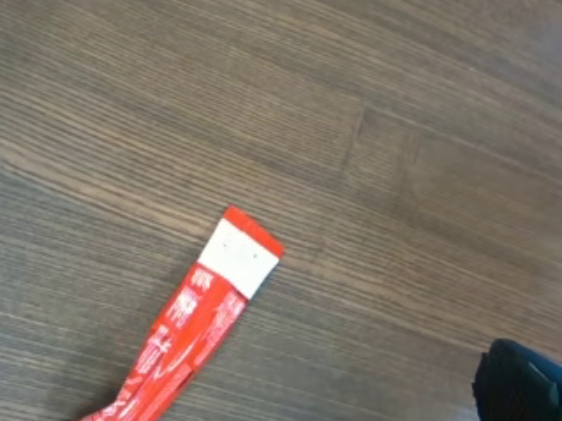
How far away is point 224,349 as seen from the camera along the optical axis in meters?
0.274

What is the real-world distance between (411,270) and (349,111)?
90 millimetres

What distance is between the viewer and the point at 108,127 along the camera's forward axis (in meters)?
0.256

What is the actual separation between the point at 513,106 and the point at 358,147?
0.107 metres

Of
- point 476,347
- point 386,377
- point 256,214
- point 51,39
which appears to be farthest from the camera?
point 476,347

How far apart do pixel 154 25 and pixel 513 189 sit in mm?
222

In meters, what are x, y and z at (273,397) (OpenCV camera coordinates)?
(-0.005, 0.089, 0.283)

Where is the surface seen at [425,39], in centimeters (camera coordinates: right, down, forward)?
(8.0, -9.6, 32.9)

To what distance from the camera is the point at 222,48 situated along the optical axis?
0.281m

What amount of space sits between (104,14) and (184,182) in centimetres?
8.8

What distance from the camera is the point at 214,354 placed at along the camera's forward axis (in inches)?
10.70

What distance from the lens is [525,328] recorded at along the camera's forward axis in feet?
1.131

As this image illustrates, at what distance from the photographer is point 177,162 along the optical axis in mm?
268

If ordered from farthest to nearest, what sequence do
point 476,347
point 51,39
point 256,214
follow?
point 476,347
point 256,214
point 51,39

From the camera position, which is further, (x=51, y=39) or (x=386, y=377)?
(x=386, y=377)

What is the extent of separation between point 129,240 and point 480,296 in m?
0.195

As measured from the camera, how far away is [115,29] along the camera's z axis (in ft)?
0.850

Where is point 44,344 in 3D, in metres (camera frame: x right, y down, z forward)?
(-0.103, 0.059, 0.241)

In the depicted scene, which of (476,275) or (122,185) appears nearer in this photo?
(122,185)

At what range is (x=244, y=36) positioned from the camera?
0.937 ft

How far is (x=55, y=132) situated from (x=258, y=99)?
101mm

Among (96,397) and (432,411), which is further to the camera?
(432,411)

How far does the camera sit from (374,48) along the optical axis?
0.316 meters
